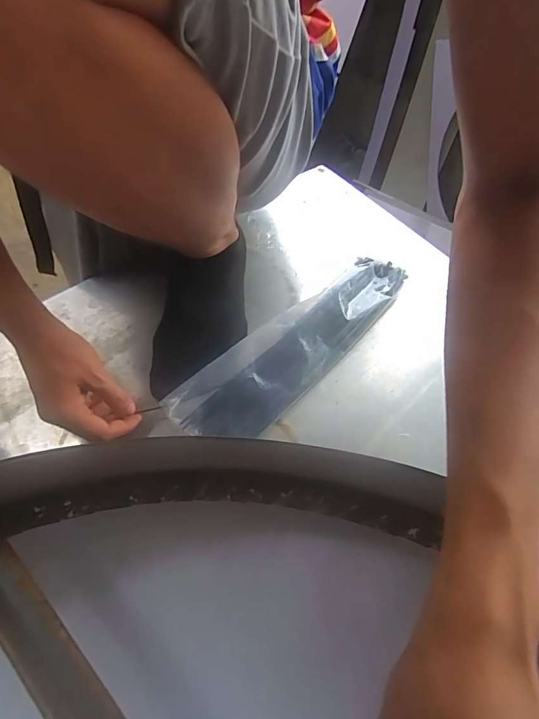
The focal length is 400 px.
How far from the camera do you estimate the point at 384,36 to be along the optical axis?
114.1 cm

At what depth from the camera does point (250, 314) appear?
48.4 cm

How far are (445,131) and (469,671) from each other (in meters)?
1.319

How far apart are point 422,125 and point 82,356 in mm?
1218

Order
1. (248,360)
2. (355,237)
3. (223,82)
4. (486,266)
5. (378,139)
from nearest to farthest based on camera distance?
1. (223,82)
2. (486,266)
3. (248,360)
4. (355,237)
5. (378,139)

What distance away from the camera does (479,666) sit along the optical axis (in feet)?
0.529

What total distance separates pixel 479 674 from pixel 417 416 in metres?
0.294

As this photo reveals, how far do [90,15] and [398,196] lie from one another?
139.4 centimetres

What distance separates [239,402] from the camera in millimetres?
419

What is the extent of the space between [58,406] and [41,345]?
5.4 centimetres

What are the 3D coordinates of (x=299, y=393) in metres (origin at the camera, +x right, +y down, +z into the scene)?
(0.034, 0.038, 0.443)

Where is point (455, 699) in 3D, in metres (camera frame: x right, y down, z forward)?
(0.074, 0.135, 0.158)

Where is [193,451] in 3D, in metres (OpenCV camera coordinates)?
(-0.061, 0.074, 0.325)

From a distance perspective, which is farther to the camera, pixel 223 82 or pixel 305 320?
pixel 305 320

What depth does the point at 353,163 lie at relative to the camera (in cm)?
141.3

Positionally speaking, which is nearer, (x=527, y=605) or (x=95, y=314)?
(x=527, y=605)

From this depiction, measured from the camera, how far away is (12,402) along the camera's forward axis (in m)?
0.430

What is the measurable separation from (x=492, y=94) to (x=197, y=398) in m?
0.345

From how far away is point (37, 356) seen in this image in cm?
34.5

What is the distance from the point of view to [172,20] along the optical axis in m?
0.149

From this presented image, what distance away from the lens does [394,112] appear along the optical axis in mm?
1225

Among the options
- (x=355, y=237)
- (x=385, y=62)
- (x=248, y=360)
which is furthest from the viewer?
(x=385, y=62)
